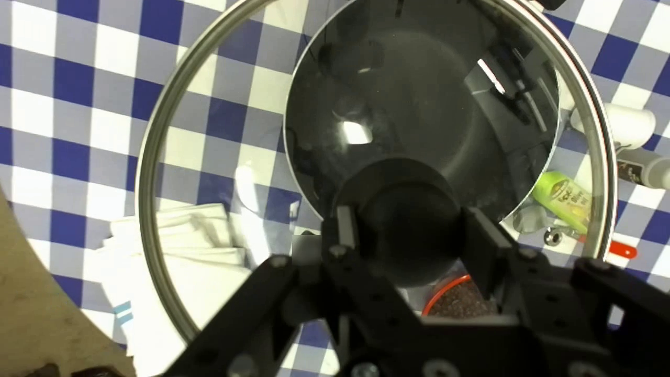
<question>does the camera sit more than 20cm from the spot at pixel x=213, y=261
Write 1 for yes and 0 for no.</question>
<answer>1</answer>
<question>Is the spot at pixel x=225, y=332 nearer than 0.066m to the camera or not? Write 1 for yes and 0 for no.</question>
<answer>0</answer>
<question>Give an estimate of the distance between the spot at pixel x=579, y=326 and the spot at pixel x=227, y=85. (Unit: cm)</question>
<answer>40.4cm</answer>
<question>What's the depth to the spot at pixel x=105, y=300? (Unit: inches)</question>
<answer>19.4in</answer>
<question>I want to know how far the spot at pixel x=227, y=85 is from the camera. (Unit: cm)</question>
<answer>42.1cm</answer>
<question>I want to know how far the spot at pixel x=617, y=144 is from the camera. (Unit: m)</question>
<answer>0.437m</answer>
